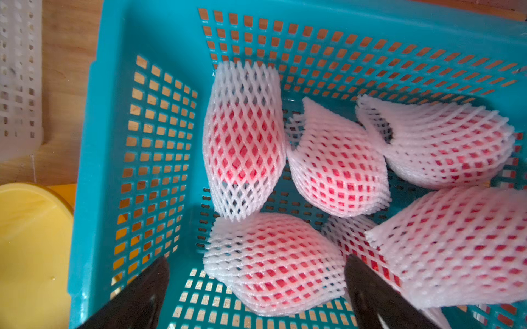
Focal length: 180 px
> How far ahead of your fingertips is the blue basket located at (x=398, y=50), counting only the way the gripper faces (cm)?
9.1 centimetres
> Is the blue basket leftwards compared to the claw? Write 1 for yes and 0 for no.
0
> The blue basket - up or down from the gripper's centerline in the wrist image?
Up
